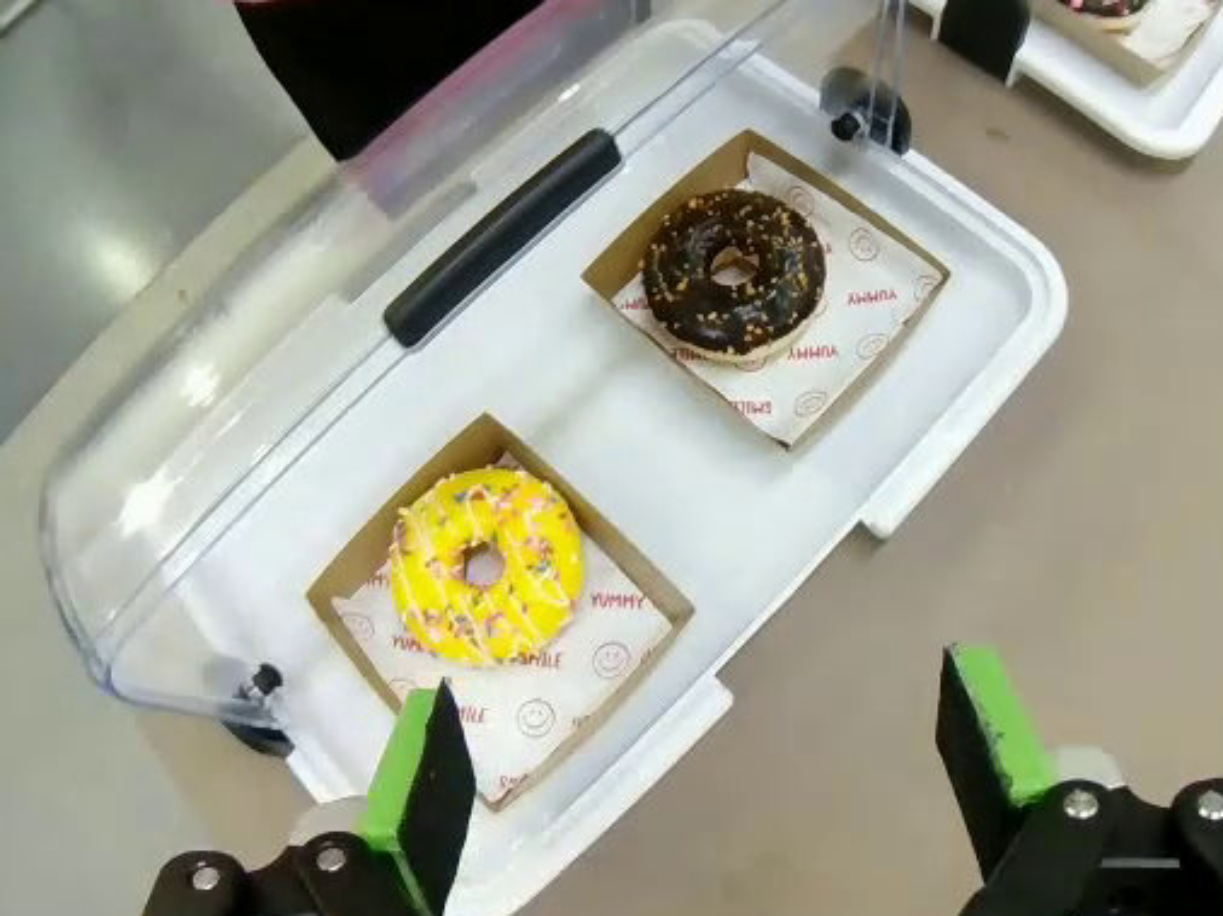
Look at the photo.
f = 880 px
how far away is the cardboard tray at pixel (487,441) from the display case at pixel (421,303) ~0.174 m
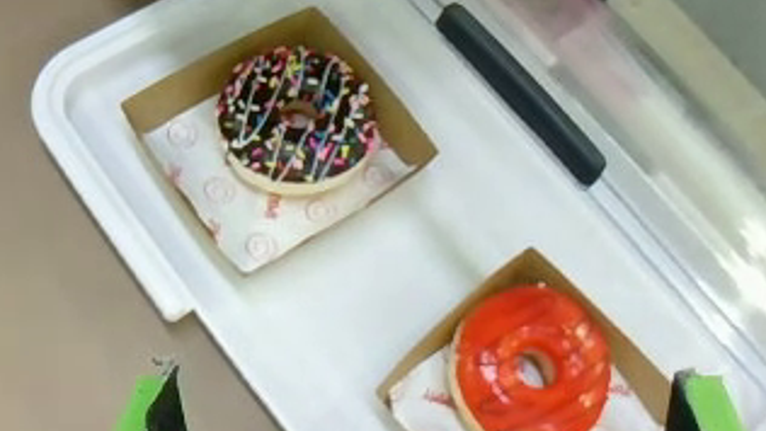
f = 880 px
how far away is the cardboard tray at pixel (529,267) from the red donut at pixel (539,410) ~0.084 m
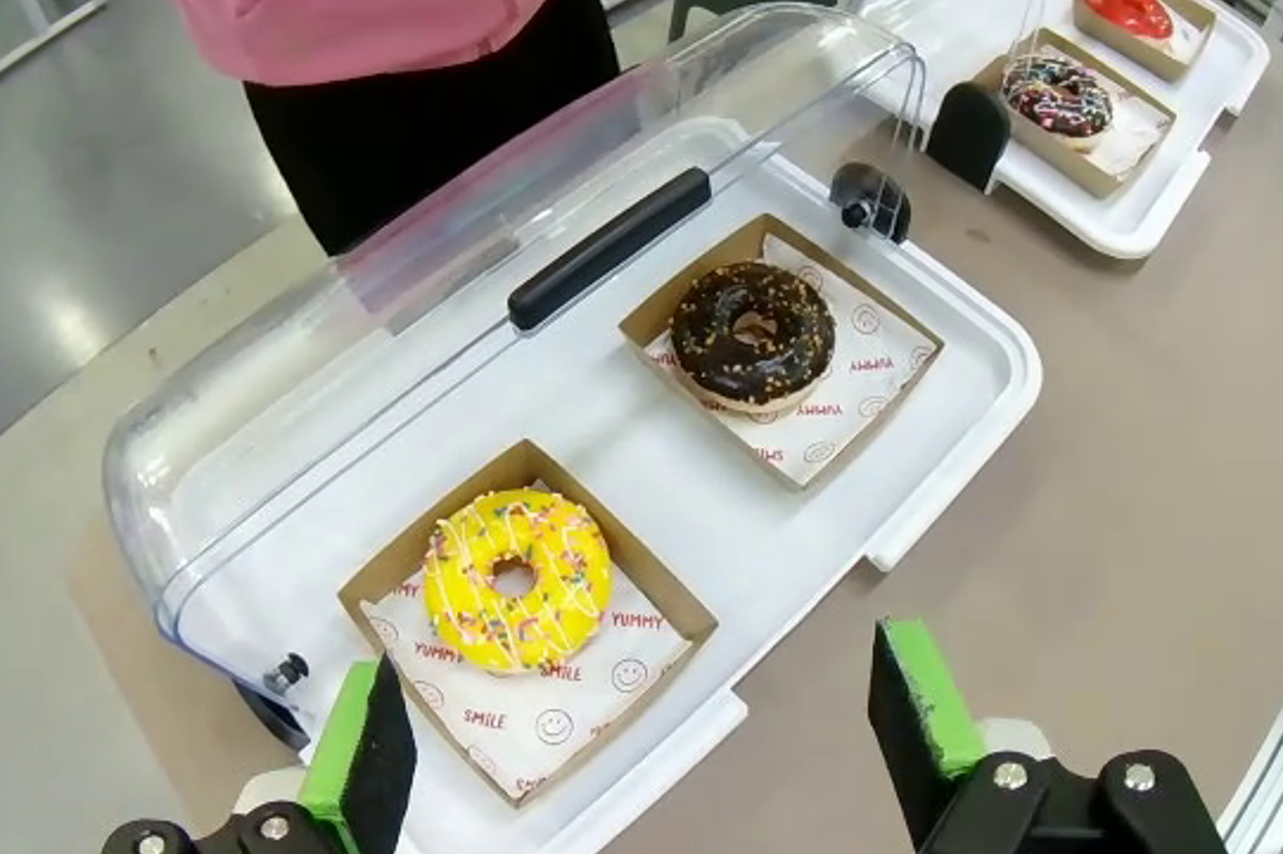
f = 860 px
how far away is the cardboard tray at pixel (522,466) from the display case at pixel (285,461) ~0.186 m
